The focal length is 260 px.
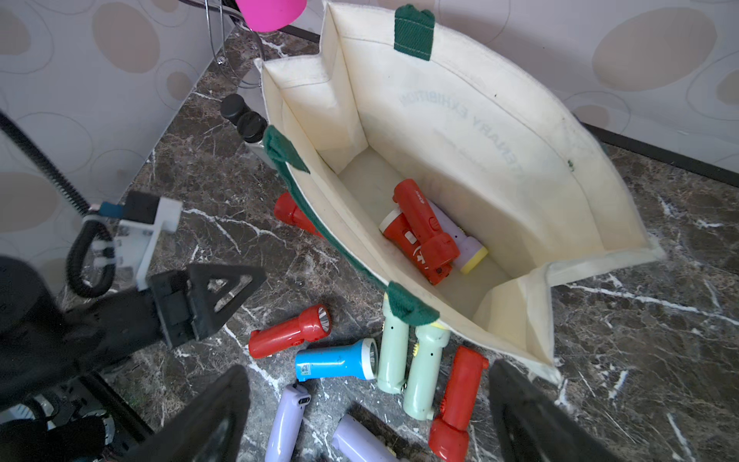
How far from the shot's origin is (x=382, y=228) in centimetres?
38.8

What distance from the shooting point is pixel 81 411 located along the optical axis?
41.6 cm

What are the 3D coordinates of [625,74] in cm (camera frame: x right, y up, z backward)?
(34.7, 19.5, -34.8)

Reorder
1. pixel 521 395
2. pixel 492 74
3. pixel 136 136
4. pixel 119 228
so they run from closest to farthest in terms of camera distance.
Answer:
1. pixel 521 395
2. pixel 492 74
3. pixel 119 228
4. pixel 136 136

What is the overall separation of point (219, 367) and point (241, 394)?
0.408 m

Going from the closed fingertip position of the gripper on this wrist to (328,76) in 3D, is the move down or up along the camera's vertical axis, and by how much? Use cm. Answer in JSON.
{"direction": "up", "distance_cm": 18.8}

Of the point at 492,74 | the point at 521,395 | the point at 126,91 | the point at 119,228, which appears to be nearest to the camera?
the point at 521,395

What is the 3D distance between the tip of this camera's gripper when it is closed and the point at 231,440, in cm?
4.8

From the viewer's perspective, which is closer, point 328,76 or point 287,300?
point 328,76

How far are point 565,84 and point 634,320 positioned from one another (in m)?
0.328

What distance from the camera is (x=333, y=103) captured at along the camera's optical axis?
28.5 cm

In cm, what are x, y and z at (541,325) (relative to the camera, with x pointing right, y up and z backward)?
(10.3, -5.4, -15.4)

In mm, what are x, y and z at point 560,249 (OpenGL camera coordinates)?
(177, -17, -238)

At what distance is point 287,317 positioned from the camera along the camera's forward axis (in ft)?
1.365

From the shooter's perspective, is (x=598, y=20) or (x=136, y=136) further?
(x=136, y=136)

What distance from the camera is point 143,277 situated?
0.244m

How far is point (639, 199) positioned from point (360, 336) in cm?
44.4

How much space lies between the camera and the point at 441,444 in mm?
308

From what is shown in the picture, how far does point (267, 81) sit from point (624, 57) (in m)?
0.440

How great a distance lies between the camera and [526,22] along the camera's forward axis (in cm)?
35.5

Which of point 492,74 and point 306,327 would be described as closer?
point 492,74

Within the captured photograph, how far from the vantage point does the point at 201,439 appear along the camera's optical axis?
0.231 ft

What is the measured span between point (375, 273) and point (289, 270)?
28.7cm

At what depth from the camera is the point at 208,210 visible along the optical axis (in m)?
0.487

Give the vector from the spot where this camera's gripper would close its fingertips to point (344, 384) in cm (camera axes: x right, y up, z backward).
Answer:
(-3.5, -16.1, -28.4)

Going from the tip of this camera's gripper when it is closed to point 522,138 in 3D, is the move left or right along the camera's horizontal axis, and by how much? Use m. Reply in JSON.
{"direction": "right", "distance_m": 0.135}

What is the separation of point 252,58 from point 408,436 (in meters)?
0.705
